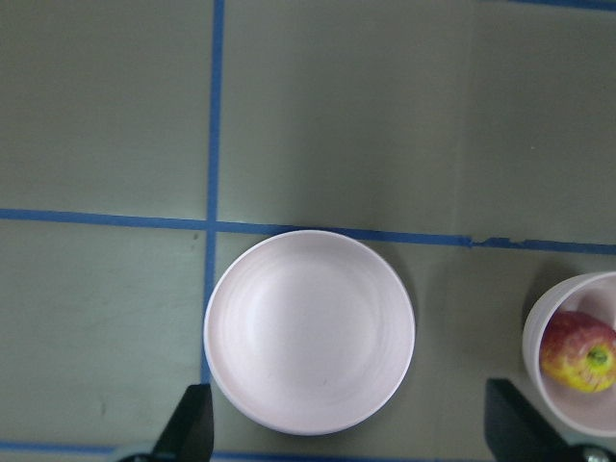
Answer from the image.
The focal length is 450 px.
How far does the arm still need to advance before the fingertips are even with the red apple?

22.6cm

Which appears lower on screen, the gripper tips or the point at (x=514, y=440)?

the point at (x=514, y=440)

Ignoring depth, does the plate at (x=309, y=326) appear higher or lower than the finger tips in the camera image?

higher

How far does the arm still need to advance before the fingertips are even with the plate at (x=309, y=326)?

28.1cm

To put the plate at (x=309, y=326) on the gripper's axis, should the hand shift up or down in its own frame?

down

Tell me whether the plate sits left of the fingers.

yep

